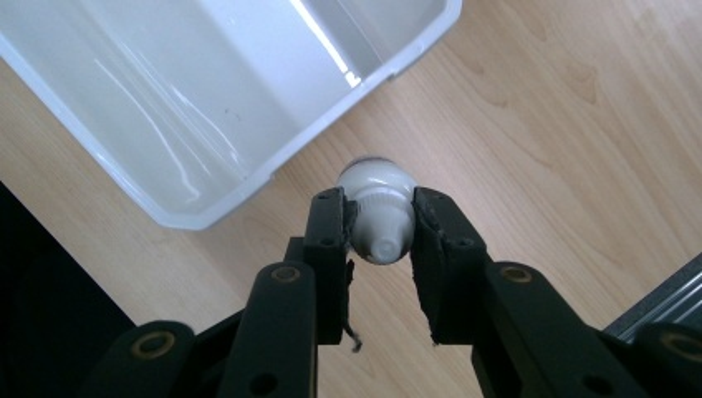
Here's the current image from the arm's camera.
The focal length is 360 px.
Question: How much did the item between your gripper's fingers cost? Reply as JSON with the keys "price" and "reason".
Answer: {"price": null, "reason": "I can't tell what it cost from the photo."}

Question: In three-dimensional space, how far apart are the small white bottle at (378, 213) and pixel (676, 194)?
Answer: approx. 34.5 centimetres

Question: If you stretched a string from pixel (96, 92) straight to the bin at (191, 92), how long would it be?
Answer: approx. 7.0 centimetres

Question: What's the distance from my viewpoint to the bin at (191, 92)?
Answer: approx. 27.5 centimetres

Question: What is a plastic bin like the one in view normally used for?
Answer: It is normally used for holding or storing things.

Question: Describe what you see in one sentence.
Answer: My black gripper is holding a small white bottle above a light wood-grain surface, next to an empty white plastic bin.

Question: Tell me how far into the scene the small white bottle at (378, 213) sits, measured from the camera.
Answer: approx. 9.8 centimetres

